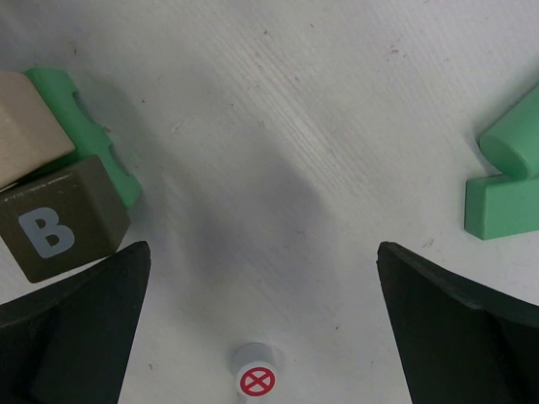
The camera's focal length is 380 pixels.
Describe the red crossed circle's position with the gripper's fingertips as the reference point: three values x, y, z in centimeters, camera axes x right, y up, z backward.
-0.5, -7.5, -4.2
